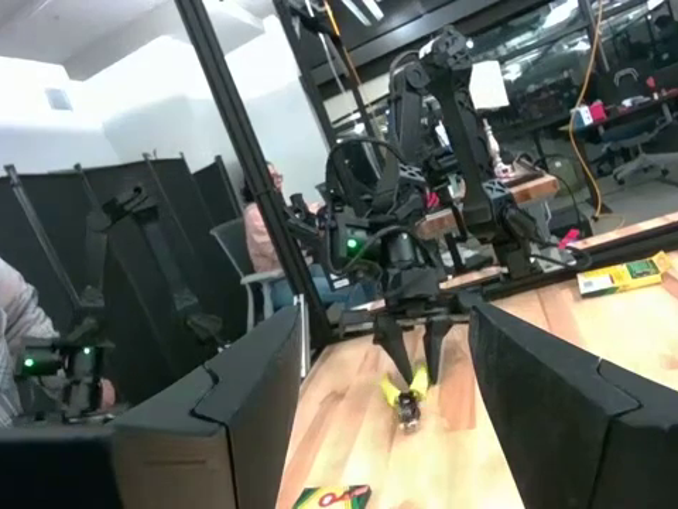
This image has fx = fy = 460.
Is the spot at pixel (599, 277) or the spot at pixel (170, 135) the nearer one?
spot at pixel (599, 277)
Please report the distance between the lens and the spot at pixel (315, 142). In meters, please. Digits only.
3.31
Which has more distance from the camera: the spot at pixel (406, 258) or the spot at pixel (608, 181)?
spot at pixel (608, 181)
Please tell me the depth of the spot at pixel (61, 183) as seen from the camera. In meters, please. Digits only.
2.59
